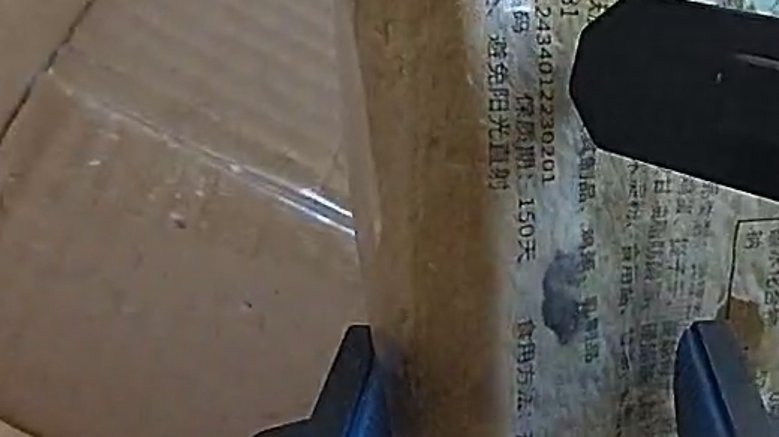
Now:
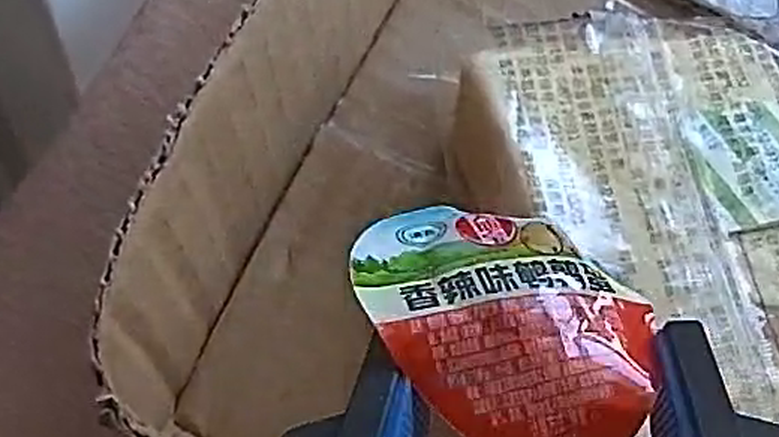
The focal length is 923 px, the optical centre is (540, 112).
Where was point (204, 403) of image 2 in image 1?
out of view
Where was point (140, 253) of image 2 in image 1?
out of view
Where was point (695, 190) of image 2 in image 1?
hidden
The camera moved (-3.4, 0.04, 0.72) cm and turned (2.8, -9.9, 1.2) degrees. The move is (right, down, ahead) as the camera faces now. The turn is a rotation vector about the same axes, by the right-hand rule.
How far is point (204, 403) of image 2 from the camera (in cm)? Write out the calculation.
Match in image 1: out of view, so can't triangulate
Depth ≈ 17.2 cm
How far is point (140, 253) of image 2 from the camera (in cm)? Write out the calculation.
Match in image 1: out of view, so can't triangulate
Depth ≈ 13.3 cm
